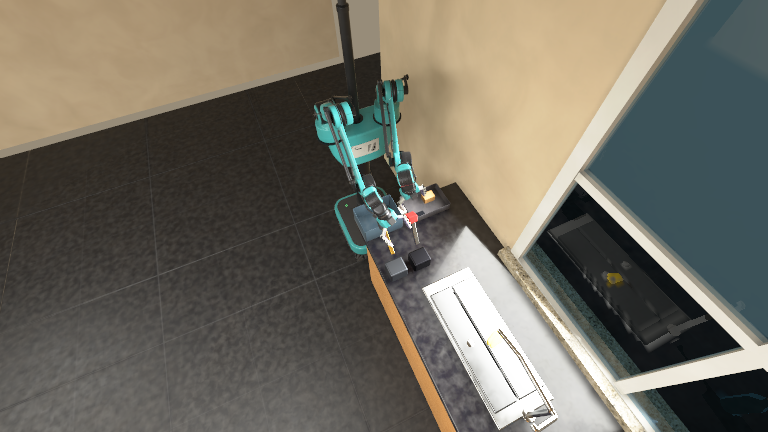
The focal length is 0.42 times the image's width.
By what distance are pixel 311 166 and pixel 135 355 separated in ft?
7.002

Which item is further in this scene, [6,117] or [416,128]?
[6,117]

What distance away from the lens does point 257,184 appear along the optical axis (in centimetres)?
336.5

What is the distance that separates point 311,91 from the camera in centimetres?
416.2

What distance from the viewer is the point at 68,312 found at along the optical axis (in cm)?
268.7

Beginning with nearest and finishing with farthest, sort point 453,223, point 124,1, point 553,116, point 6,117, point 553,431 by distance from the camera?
point 553,116
point 553,431
point 453,223
point 124,1
point 6,117

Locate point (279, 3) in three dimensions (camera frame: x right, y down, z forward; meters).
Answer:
(-1.172, -2.384, 3.774)

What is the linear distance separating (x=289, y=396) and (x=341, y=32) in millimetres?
2274

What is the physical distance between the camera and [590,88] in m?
1.057

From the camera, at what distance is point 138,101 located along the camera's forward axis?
3.940 meters

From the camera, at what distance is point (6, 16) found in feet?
9.718

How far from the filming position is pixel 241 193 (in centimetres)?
330.8

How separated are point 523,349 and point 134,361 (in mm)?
2678

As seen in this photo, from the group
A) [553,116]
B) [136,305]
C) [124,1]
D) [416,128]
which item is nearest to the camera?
[553,116]

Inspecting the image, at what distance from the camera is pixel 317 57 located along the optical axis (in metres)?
4.443

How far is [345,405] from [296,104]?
3249mm

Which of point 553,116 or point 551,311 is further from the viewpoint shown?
point 551,311

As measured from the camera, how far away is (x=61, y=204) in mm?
3288

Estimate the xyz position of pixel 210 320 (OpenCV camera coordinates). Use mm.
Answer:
(-1353, 815, 2623)

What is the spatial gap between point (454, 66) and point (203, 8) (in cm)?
320.7

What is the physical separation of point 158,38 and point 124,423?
3.571 m

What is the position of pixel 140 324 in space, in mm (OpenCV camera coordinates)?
(-1896, 845, 2620)
